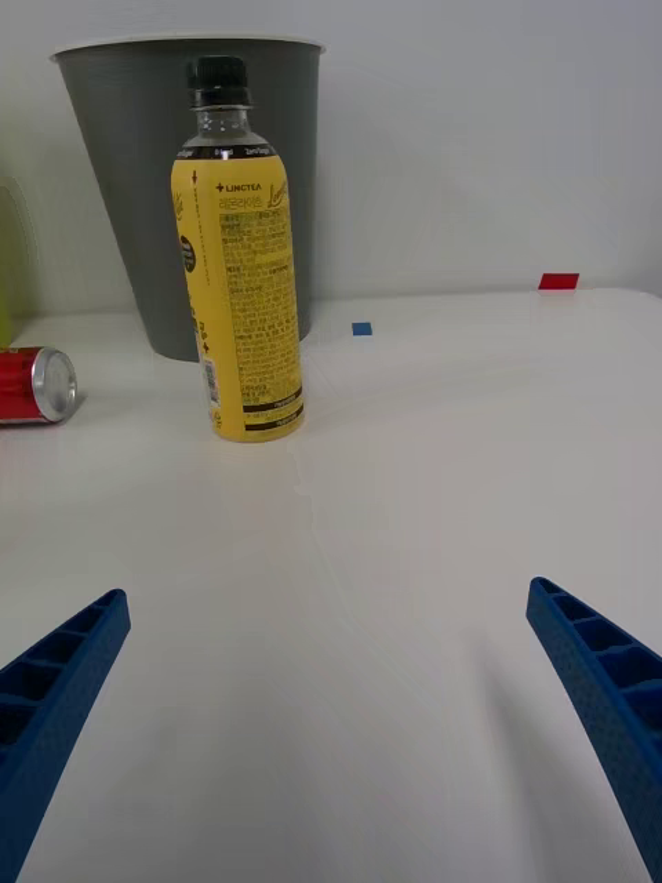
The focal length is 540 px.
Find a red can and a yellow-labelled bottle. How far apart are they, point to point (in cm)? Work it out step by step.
Red can: pixel (35, 387), depth ≈ 35.2 cm
Yellow-labelled bottle: pixel (247, 264), depth ≈ 28.7 cm
Difference in the image plane ≈ 16.0 cm
Depth difference = 35.2 - 28.7 = 6.5 cm
Distance = √(difference in the image plane² + depth difference²) = √(16.0² + 6.5²) = 17.3 cm
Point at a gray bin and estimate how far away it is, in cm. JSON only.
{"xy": [138, 193], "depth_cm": 40.1}
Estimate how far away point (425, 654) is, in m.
0.209
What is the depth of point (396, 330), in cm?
52.6
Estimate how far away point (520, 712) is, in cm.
18.7
